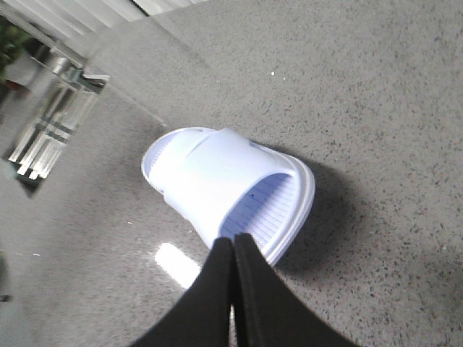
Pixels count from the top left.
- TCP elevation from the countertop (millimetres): 169
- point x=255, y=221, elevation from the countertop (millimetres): 68
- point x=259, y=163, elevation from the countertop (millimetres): 77
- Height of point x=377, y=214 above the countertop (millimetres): 0
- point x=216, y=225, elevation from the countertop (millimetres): 86
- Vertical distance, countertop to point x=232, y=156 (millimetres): 84
